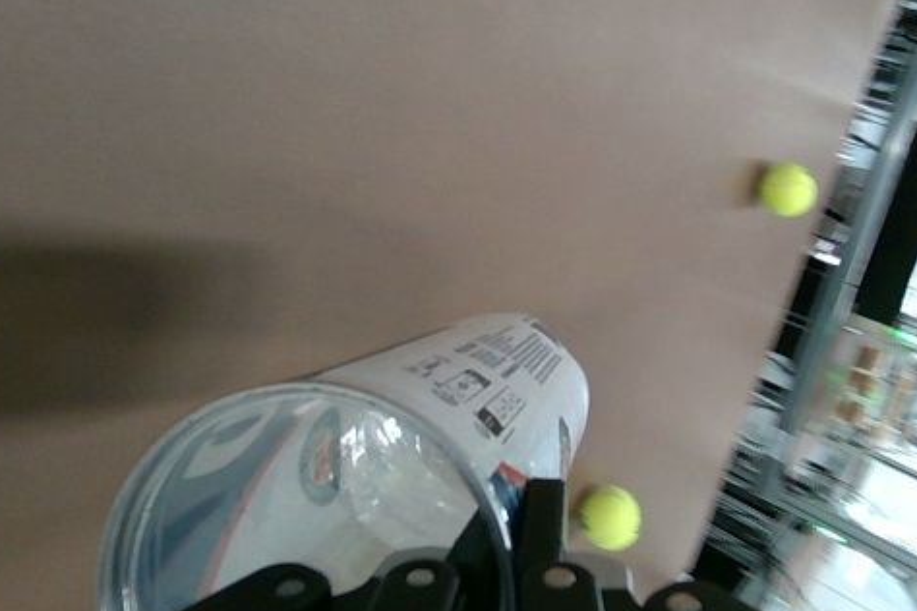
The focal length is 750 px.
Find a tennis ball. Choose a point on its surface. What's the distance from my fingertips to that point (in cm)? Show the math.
Where the fingertips would meet: at (520, 550), depth: about 16.4 cm
Tennis ball: at (610, 515), depth: about 82.1 cm
Ahead = object depth - fingertip depth = 82.1 - 16.4 = 65.7 cm
Right of the fingertips: about 5.8 cm
Down from the fingertips: about 21.0 cm
Distance = sqrt(ahead^2 + right^2 + down^2) = sqrt(65.7^2 + 5.8^2 + 21.0^2) = 69.2 cm
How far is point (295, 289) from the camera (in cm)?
39.0
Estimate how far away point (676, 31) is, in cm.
63.5
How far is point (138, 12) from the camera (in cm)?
27.9
